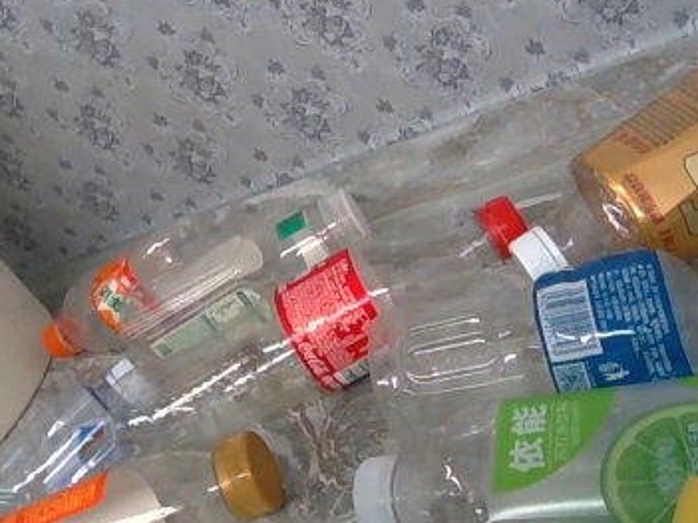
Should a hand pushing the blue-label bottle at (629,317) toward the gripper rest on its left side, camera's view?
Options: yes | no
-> no
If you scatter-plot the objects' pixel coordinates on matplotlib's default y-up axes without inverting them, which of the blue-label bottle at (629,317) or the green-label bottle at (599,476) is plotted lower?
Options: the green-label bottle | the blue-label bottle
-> the blue-label bottle
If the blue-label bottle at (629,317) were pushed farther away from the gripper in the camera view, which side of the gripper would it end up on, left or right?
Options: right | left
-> right
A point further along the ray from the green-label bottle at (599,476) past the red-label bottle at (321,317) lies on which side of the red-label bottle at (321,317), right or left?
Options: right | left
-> left
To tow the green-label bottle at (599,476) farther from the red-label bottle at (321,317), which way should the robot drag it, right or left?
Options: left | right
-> right
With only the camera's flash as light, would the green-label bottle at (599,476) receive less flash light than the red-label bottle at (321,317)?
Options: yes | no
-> no
